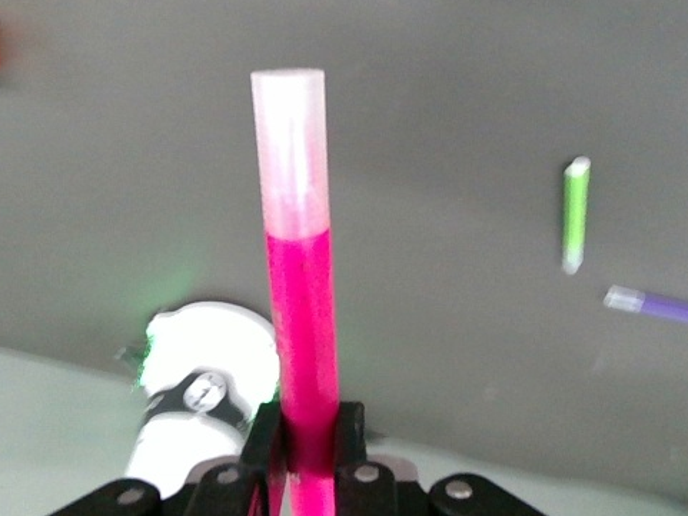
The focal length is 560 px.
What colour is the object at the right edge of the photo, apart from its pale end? It is purple.
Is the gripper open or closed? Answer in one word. Closed
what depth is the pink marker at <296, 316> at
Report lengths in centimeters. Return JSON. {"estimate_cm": 13.9}
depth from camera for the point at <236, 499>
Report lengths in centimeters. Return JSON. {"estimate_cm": 11.1}
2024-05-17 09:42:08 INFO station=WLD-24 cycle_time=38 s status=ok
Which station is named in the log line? WLD-24
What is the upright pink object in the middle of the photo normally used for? Drawing or writing
